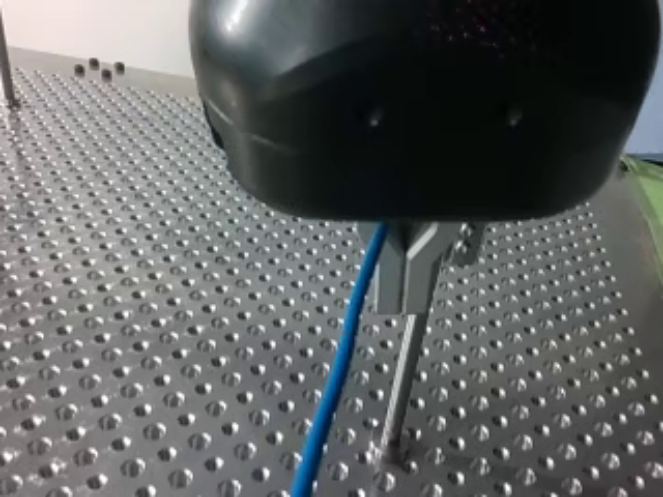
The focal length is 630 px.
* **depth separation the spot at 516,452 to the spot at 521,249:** 17 centimetres.
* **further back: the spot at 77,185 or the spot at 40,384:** The spot at 77,185.
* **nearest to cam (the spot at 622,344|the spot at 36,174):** The spot at 622,344.
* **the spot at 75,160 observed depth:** 49 centimetres.
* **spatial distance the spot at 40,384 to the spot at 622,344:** 31 centimetres.
